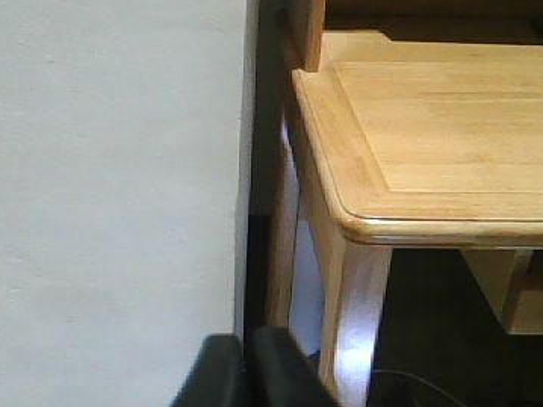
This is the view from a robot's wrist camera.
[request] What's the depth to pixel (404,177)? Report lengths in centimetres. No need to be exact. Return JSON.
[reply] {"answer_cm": 60}
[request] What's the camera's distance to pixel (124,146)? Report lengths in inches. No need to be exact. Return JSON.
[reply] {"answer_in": 32}
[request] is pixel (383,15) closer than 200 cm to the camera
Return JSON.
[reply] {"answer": true}
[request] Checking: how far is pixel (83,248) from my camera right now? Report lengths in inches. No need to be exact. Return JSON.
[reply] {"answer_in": 34}
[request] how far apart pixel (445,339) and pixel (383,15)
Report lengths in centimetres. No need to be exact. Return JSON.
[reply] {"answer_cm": 81}
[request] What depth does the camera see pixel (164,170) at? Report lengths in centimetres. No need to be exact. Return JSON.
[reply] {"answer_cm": 83}
